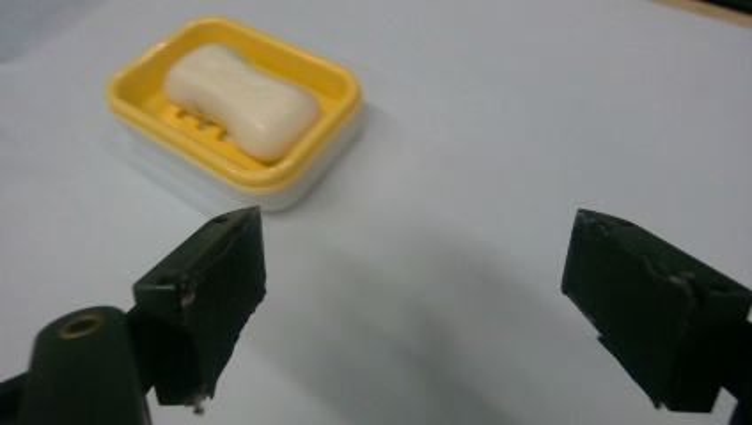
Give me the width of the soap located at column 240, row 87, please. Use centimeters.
3.8 centimetres or so.
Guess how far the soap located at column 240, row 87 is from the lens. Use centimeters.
Roughly 20.4 centimetres from the viewpoint.
